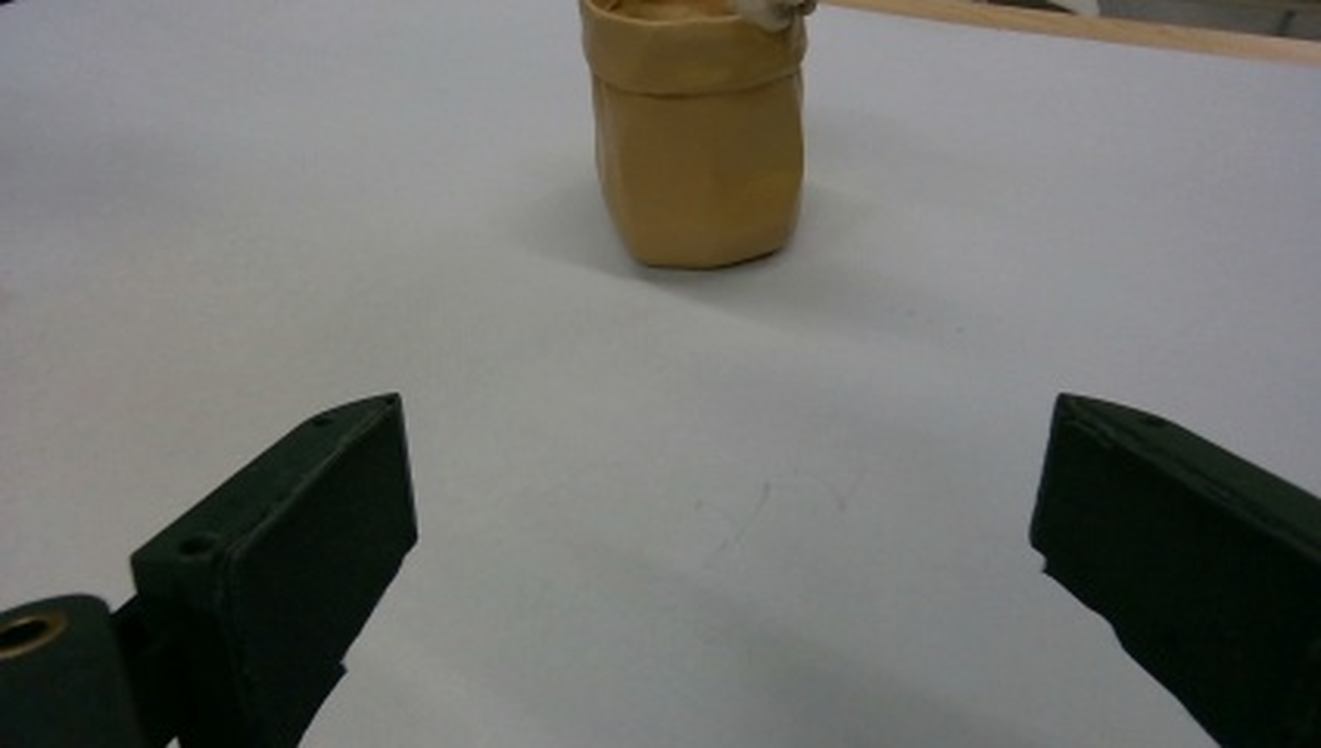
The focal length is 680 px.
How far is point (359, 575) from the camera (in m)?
0.077
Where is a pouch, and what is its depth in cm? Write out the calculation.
Pixel: (696, 132)
Edge pixels: (596, 135), (802, 135)
Size in pixels = 802 - 596 = 206 px
Real size: about 6.2 cm
Distance = focal length * real size / size in pixels = 680 * 6.2 / 206 = 20.5 cm
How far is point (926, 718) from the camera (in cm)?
12.9
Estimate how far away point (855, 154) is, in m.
0.271
